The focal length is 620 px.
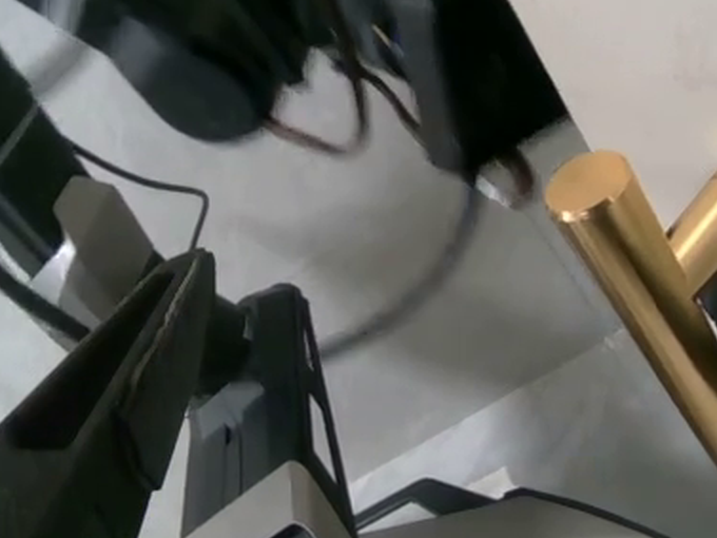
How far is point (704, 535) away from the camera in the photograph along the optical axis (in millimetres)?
656

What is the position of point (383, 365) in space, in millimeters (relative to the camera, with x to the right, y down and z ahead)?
(38, 139, 896)

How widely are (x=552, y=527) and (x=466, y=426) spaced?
0.469 meters

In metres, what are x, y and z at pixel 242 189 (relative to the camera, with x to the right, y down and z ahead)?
(-0.124, -0.087, 0.695)

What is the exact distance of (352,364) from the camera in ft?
2.924

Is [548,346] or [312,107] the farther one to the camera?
[548,346]

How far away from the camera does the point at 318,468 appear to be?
0.429 metres

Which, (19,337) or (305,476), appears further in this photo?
(19,337)

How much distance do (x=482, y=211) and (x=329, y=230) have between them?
0.179m

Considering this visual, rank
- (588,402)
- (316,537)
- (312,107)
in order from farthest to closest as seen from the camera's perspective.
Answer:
(588,402), (312,107), (316,537)

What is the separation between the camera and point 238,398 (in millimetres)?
503

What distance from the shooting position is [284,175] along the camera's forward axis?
686 millimetres

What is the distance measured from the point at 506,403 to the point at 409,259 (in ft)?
1.119

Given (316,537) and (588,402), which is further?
(588,402)

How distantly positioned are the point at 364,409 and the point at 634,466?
396 mm

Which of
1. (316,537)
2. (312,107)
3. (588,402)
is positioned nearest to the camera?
(316,537)

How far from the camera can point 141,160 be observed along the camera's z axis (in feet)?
2.232

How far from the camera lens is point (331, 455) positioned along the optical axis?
1.483 feet

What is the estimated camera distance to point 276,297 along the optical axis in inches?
21.64

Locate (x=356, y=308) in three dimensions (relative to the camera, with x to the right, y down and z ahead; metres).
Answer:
(0.000, 0.052, 0.820)

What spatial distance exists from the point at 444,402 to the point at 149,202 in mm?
513

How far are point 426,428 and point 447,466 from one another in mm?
71

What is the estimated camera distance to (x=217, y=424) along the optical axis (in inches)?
20.16
